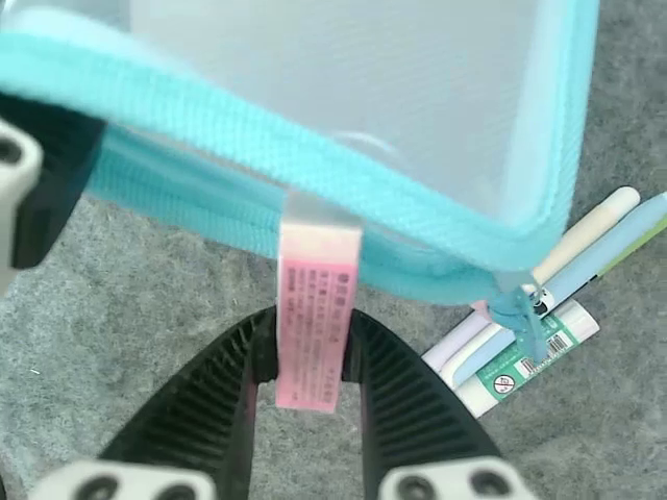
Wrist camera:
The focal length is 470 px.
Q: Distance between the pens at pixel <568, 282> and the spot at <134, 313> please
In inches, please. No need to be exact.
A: It's about 8 inches.
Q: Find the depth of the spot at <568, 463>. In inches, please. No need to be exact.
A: It's roughly 10 inches from the lens.
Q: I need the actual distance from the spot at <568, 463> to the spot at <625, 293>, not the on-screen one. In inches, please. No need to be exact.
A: approx 4 inches
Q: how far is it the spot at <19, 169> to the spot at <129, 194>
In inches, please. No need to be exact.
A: About 2 inches.
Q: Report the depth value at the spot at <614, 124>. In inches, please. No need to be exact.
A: Its depth is about 8 inches.
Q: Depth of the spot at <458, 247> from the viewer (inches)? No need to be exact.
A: 4 inches from the camera.
